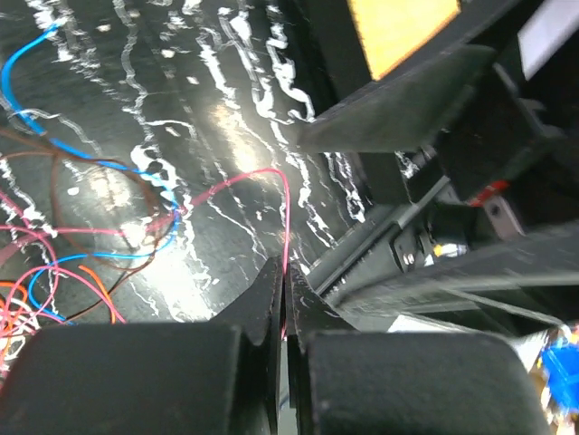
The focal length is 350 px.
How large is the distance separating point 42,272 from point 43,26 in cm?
17.4

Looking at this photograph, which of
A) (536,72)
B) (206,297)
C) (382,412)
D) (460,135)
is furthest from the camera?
(206,297)

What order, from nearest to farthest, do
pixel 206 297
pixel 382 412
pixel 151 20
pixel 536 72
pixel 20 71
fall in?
pixel 382 412, pixel 536 72, pixel 20 71, pixel 151 20, pixel 206 297

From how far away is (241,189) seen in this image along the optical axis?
0.345 meters

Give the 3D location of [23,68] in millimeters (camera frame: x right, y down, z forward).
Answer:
(-184, -104, 239)

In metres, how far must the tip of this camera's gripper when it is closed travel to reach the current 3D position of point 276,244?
0.227

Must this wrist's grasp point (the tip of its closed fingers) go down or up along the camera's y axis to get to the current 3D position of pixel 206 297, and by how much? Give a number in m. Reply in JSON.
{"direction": "down", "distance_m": 0.053}

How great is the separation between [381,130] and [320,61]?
10.52 inches

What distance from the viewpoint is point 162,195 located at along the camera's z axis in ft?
0.988

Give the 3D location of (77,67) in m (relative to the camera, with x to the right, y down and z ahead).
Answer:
(-0.158, -0.113, 0.258)

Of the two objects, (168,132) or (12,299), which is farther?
(168,132)

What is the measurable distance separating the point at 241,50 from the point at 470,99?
0.799 feet

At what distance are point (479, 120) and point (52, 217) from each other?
0.281 m

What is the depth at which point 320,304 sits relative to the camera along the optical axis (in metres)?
0.092

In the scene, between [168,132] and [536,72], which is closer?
[536,72]

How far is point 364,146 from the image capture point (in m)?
0.170

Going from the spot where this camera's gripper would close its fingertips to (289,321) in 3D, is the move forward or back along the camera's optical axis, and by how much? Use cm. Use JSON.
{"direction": "back", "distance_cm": 6.8}

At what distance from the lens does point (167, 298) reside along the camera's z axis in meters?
0.310

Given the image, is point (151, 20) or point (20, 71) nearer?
point (20, 71)

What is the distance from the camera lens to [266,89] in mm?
354

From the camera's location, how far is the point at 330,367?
0.032 m

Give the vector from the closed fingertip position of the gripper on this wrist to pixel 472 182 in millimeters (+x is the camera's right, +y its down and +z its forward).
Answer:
(88, -37, 17)

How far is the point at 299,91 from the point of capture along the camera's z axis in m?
0.378

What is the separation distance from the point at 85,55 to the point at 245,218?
0.186 metres

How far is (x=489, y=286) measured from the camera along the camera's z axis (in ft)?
0.370

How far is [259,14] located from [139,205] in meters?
0.218

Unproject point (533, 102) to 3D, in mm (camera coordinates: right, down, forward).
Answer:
(97, -47, 139)
